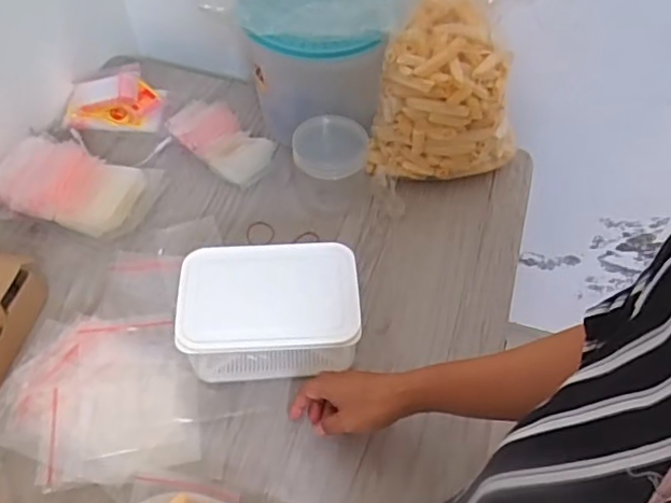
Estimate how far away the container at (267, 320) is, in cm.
69.8
